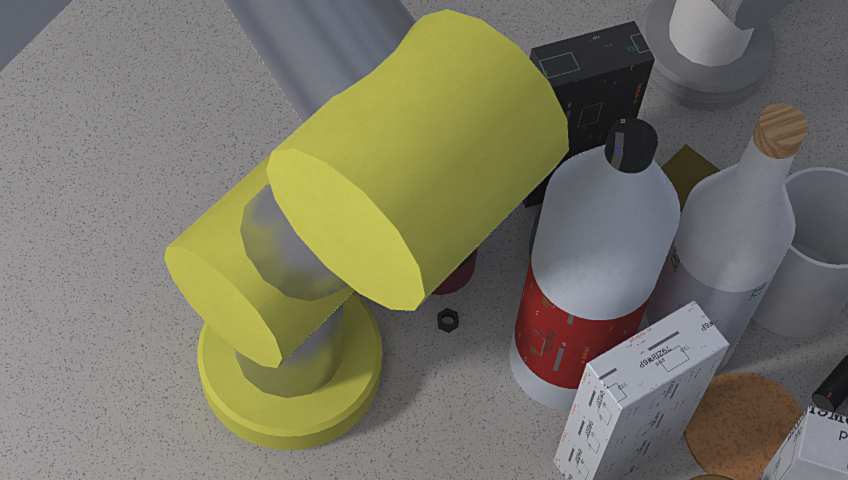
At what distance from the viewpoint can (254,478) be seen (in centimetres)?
109.8

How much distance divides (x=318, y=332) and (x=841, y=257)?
443mm

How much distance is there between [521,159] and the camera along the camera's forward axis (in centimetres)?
73.3

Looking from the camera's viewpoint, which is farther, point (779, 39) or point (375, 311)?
point (779, 39)

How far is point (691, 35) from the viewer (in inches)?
48.87

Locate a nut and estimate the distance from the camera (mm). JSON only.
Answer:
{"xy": [447, 314], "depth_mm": 1168}

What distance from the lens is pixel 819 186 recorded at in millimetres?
1140

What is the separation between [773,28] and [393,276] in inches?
28.12

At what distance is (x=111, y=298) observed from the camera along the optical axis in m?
1.166

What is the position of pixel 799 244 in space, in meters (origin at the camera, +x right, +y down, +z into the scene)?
(0.308, 0.004, 1.216)

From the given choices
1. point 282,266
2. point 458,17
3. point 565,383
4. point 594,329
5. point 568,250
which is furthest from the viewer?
point 565,383

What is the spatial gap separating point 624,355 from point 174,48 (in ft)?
1.742

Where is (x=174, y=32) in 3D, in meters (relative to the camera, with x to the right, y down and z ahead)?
(-0.218, -0.181, 1.296)

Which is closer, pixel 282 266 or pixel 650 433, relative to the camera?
pixel 282 266

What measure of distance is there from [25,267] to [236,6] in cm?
44.6

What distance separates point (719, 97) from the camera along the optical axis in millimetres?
1261

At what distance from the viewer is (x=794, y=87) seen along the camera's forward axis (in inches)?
51.16

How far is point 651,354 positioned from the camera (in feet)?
3.176
